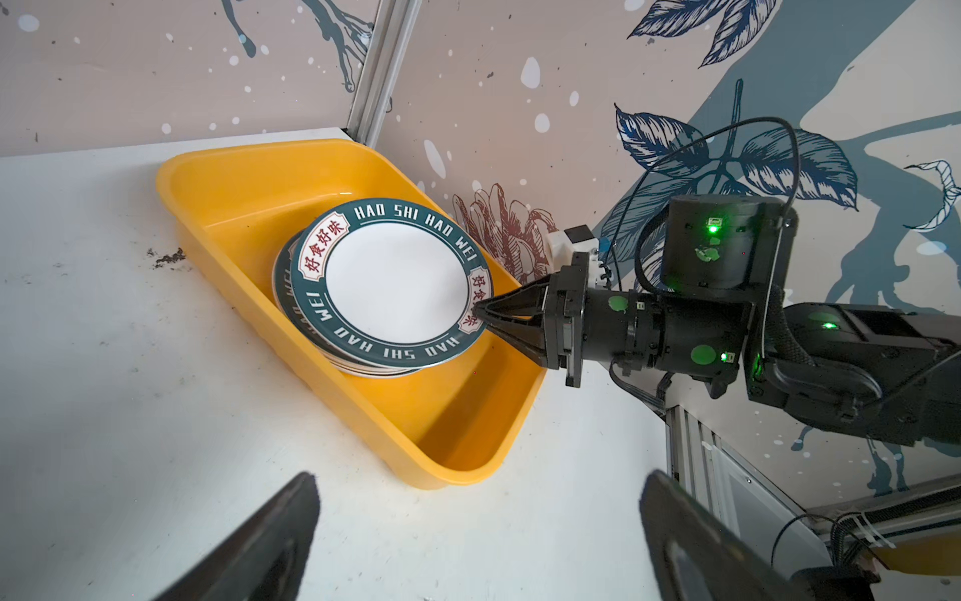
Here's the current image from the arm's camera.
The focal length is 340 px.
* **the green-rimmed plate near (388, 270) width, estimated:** 16 cm
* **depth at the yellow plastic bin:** 33 cm
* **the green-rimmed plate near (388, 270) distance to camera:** 32 cm
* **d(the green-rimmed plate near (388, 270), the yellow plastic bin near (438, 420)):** 15 cm
